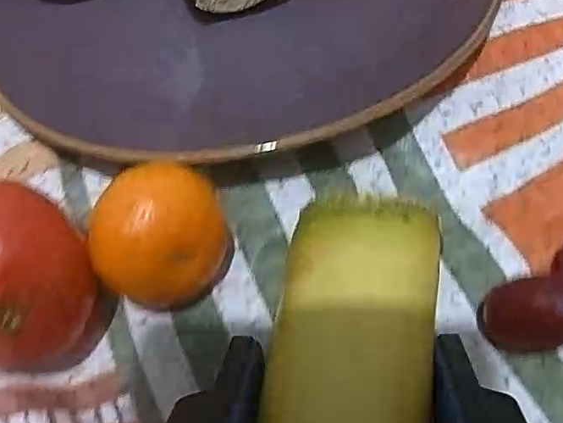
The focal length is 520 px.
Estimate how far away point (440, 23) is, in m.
0.151
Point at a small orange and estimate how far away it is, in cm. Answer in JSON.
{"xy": [159, 239], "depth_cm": 10.5}
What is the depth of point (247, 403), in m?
0.094
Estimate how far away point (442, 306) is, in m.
0.127
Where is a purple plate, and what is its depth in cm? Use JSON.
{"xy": [107, 67], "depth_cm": 14.3}
